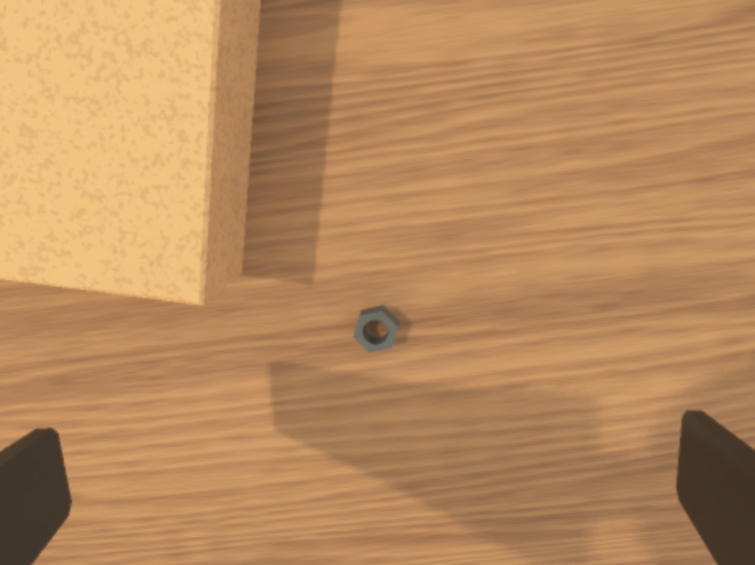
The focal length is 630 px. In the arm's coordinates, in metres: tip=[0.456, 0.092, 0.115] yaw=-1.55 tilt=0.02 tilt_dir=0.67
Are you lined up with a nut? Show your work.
Nut: at (369, 339)
Where the gripper would land: (384, 360)
Offset right in the picture: about -0.004 m
Offset up in the picture: about 0.006 m
Picture right, in the arm's axes = (cos(yaw), sin(yaw)) = (cos(-1.55), sin(-1.55)) = (0.021, -1.000)
Picture up, in the arm's axes = (-sin(yaw), cos(yaw)) = (1.000, 0.021)
Move = offset right * picture right + offset up * picture up = -0.004 * (0.021, -1.000) + 0.006 * (1.000, 0.021) = (0.006, 0.004) m
Target = tip + move = (0.456, 0.092) + (0.006, 0.004) = (0.462, 0.096) m
Length of the move = sqrt(0.006^2 + 0.004^2) = 0.007 m
Lined up (within 0.02 m)? 0.007 < 0.02, so yes
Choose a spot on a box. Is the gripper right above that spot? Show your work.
Box: at (69, 87)
Where the gripper would land: (384, 360)
Offset right in the picture: about -0.053 m
Offset up in the picture: about 0.066 m
Picture right, in the arm's axes = (cos(yaw), sin(yaw)) = (cos(-1.55), sin(-1.55)) = (0.021, -1.000)
Picture up, in the arm's axes = (-sin(yaw), cos(yaw)) = (1.000, 0.021)
Move = offset right * picture right + offset up * picture up = -0.053 * (0.021, -1.000) + 0.066 * (1.000, 0.021) = (0.065, 0.054) m
Target = tip + move = (0.456, 0.092) + (0.065, 0.054) = (0.521, 0.146) m
Length of the move = sqrt(0.065^2 + 0.054^2) = 0.085 m
Lined up (within 0.02 m)? 0.085 >= 0.02, so no
